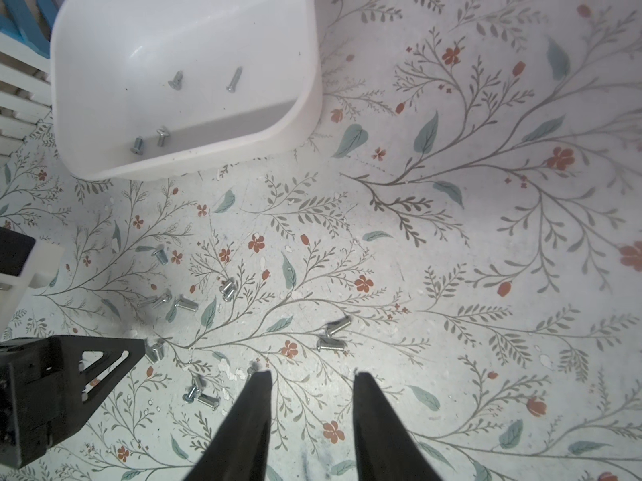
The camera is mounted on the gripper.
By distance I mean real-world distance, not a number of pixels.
From pixel x=74, y=105 to pixel x=110, y=156 it is 1.9 in.
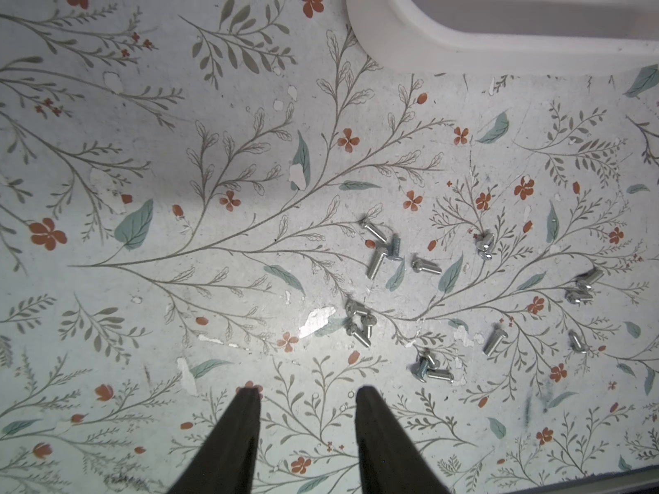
From pixel x=599, y=407 to pixel x=3, y=41 it is 20.3 in.
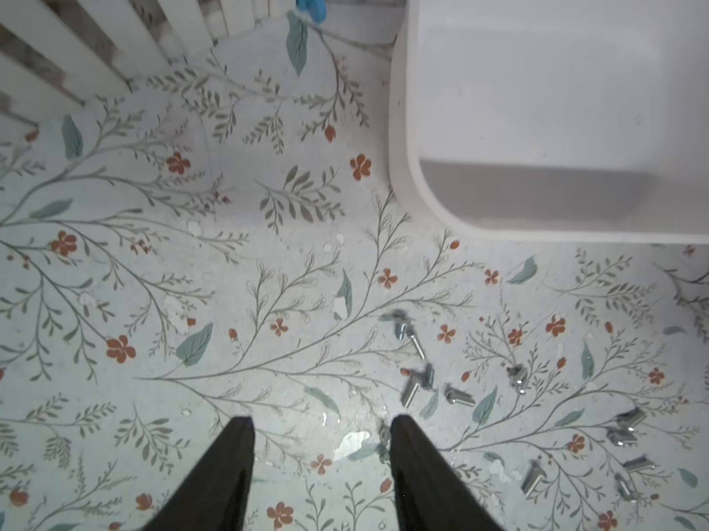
From pixel x=597, y=360 to pixel x=172, y=125 it is 14.3 in.
